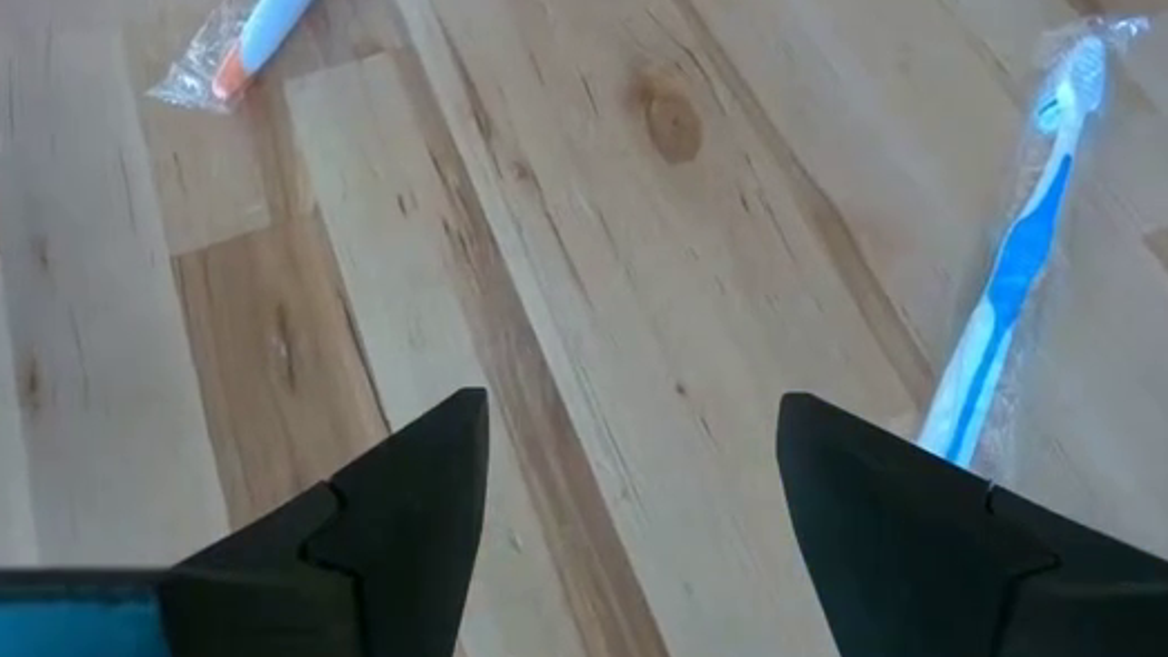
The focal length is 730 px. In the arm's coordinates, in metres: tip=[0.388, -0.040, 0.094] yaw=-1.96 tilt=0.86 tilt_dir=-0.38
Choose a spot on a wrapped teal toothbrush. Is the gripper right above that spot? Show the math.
Wrapped teal toothbrush: pixel (1008, 293)
Going straight down, the gripper lands at: (614, 545)
Error right in the picture ~ 0.109 m
Error up in the picture ~ 0.064 m
Picture right, in the arm's axes = (cos(yaw), sin(yaw)) = (cos(-1.96), sin(-1.96)) = (-0.379, -0.925)
Picture up, in the arm's axes = (-sin(yaw), cos(yaw)) = (0.925, -0.379)
Move = error right * picture right + error up * picture up = 0.109 * (-0.379, -0.925) + 0.064 * (0.925, -0.379) = (0.018, -0.125) m
New position = tip + move = (0.388, -0.040) + (0.018, -0.125) = (0.406, -0.165) m
Length of the move = sqrt(0.018**2 + (-0.125)**2) = 0.126 m
Lined up (within 0.02 m)? 0.126 >= 0.02, so no
